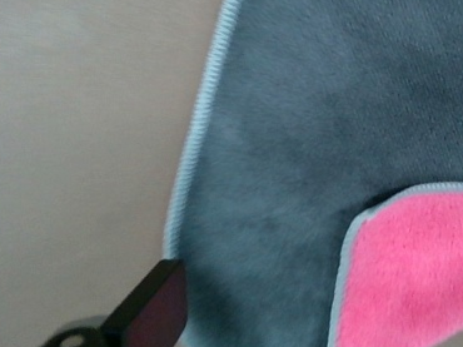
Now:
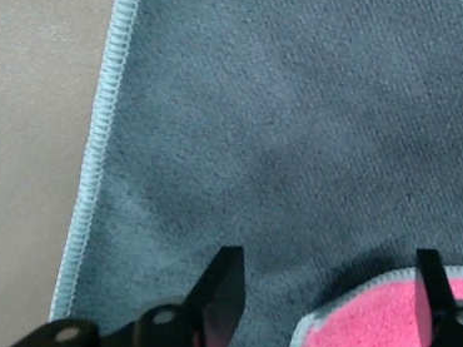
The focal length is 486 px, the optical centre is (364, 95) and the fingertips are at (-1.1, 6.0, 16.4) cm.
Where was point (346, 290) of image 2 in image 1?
[384, 202]
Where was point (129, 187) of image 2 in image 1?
[229, 121]
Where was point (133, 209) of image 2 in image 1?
[231, 139]
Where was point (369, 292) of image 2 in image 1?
[401, 201]
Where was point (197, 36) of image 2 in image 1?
[283, 10]
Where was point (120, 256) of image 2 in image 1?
[218, 175]
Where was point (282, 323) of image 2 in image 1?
[334, 229]
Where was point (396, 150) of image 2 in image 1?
[422, 95]
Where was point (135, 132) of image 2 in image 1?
[235, 80]
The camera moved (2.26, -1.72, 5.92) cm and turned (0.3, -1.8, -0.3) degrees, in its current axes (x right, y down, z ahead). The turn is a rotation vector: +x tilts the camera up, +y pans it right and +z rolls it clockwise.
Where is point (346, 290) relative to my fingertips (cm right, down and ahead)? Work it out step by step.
Match in image 1: (384, 202)
Lens distortion: small
With the camera's turn undone = (384, 202) rotated by (-0.3, 1.8, 0.3) degrees = (399, 205)
Parallax in y = 205 − 290 = -85 px
Pixels from centre = 205 − 95 = 110 px
Depth = (focal length × move down − pixels from centre × move ahead) ÷ parallax = (486 × (-1.72) − 110 × 5.92) ÷ (-85) = (-835.92 − 651.2) ÷ (-85) = -1487.12 ÷ (-85) = 17.5 cm
Right of the camera = (x − centre x) × depth ÷ focal length = (346 − 364) × 17.5 ÷ 486 = -0.6 cm
Down from the camera = (y − centre y) × depth ÷ focal length = (290 − 95) × 17.5 ÷ 486 = 7.0 cm
Offset = (right, down, depth) − fingertips = (-0.6, 7.0, 17.5) − (-1.1, 6.0, 16.4) = (0.5, 1.0, 1.1) cm
If I closed now, would that point be between the fingertips? maybe
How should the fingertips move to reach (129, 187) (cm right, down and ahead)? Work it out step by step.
Match in image 1: (229, 121)
Lens distortion: small
With the camera's turn undone = (229, 121) rotated by (-0.3, 1.8, 0.3) degrees = (245, 123)
Parallax in x = 245 − 129 = 116 px
Pixels from centre = 245 − 364 = -119 px
Depth = (focal length × move right − pixels from centre × move ahead) ÷ parallax = (486 × 2.26 − (-119) × 5.92) ÷ 116 = (1098.36 − (-704.48)) ÷ 116 = 1802.84 ÷ 116 = 15.5 cm
Right of the camera = (x − centre x) × depth ÷ focal length = (129 − 364) × 15.5 ÷ 486 = -7.5 cm
Down from the camera = (y − centre y) × depth ÷ focal length = (187 − 95) × 15.5 ÷ 486 = 2.9 cm
Offset = (right, down, depth) − fingertips = (-7.5, 2.9, 15.5) − (-1.1, 6.0, 16.4) = (-6.4, -3.1, -0.9) cm
If I closed now, would that point be between the fingertips? no
